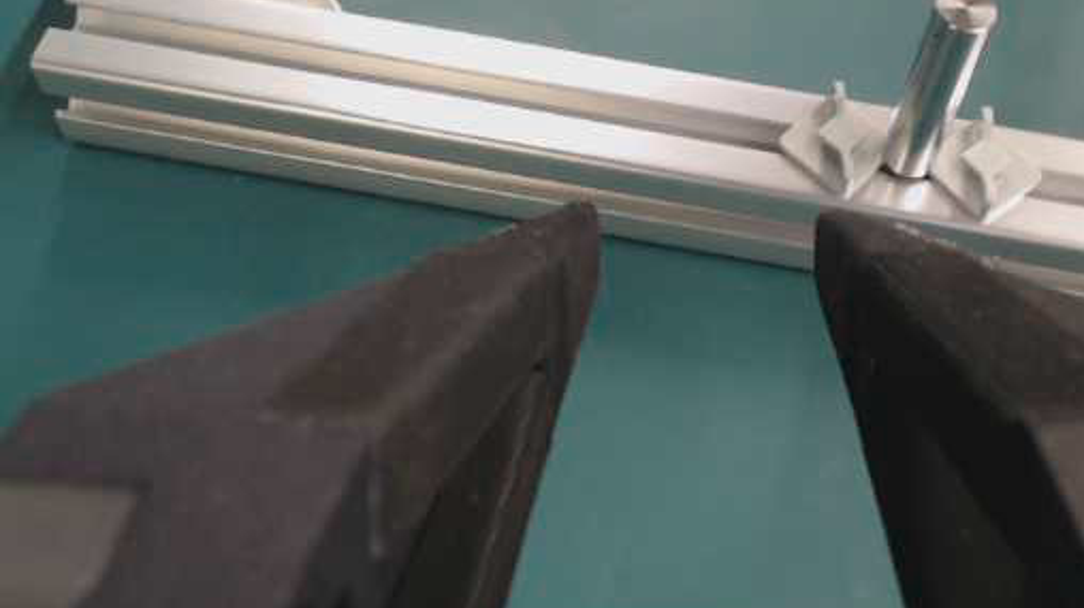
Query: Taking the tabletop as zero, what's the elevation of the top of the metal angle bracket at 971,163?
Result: 34 millimetres
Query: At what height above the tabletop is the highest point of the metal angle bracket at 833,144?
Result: 32 millimetres
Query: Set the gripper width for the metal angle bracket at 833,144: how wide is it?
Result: 20 millimetres
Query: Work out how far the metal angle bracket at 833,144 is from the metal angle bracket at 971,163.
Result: 31 millimetres
